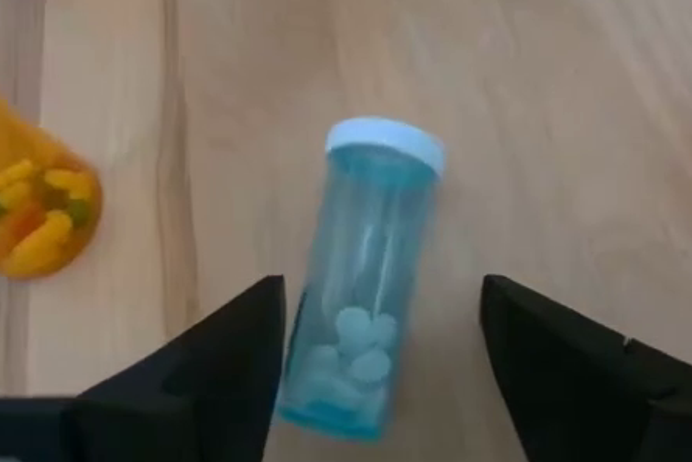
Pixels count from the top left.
Question: how far to the pale blue medicine bottle at <359, 287> from the fingertips
Report lengths in cm. A rough figure will do. Just the number.
Answer: 1

